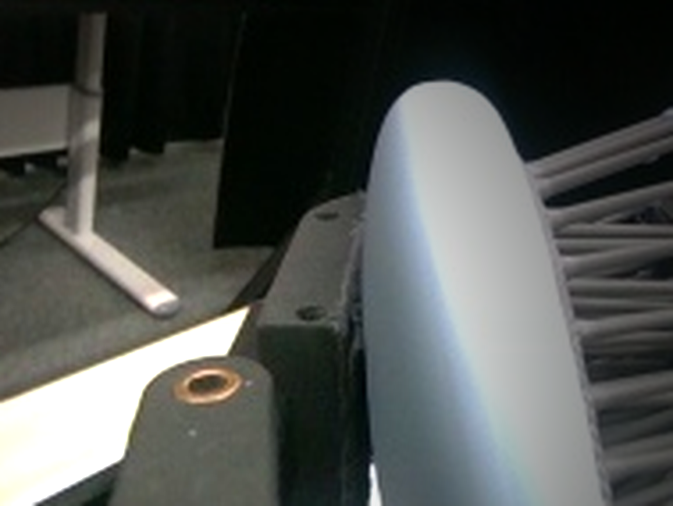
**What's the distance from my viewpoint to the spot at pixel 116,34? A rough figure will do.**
7 feet

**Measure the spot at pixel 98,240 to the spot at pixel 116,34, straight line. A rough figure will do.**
2 feet

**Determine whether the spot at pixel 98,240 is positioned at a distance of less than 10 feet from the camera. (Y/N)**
Y

